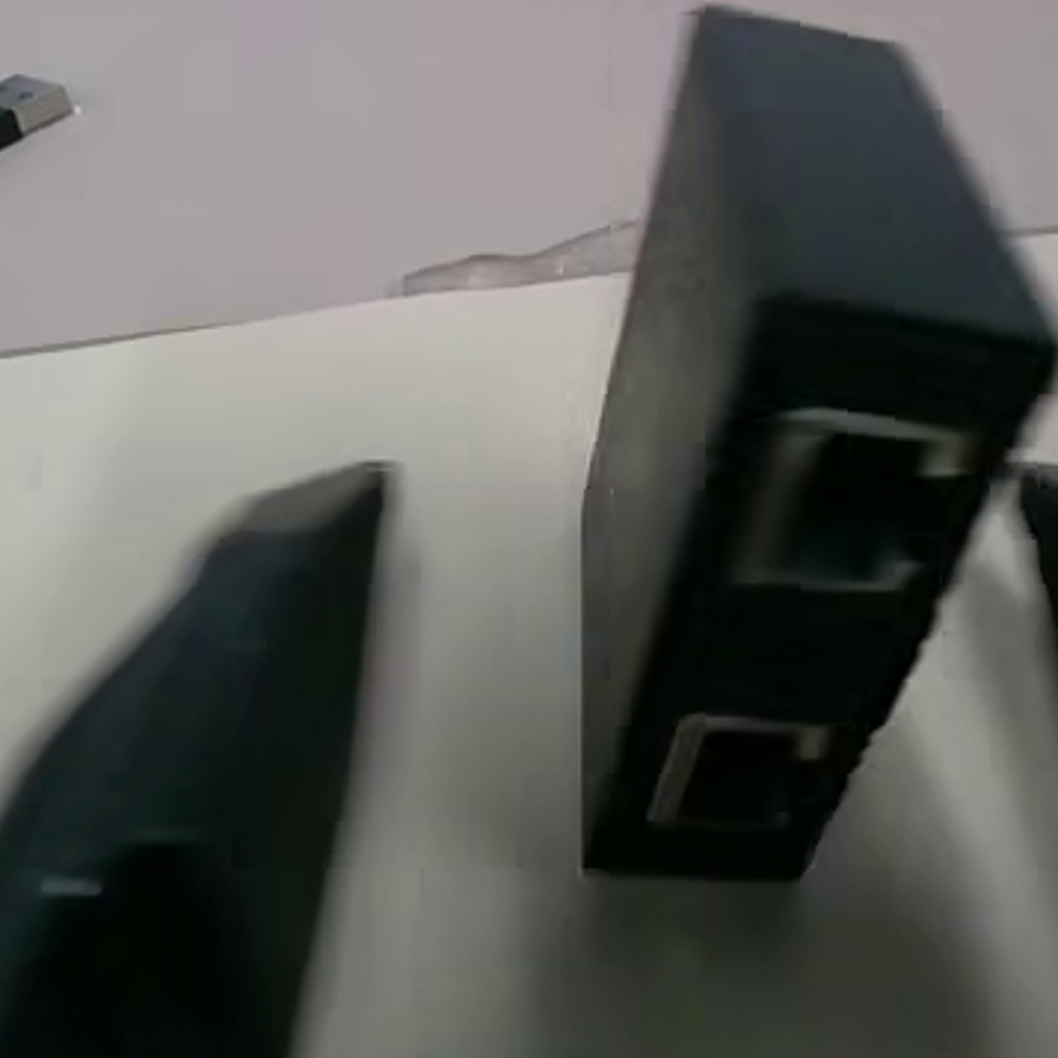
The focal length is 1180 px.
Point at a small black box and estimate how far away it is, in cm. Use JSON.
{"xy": [837, 351], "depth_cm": 6.2}
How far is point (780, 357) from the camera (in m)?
0.062
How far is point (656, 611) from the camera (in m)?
0.074
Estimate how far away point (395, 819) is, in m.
0.093
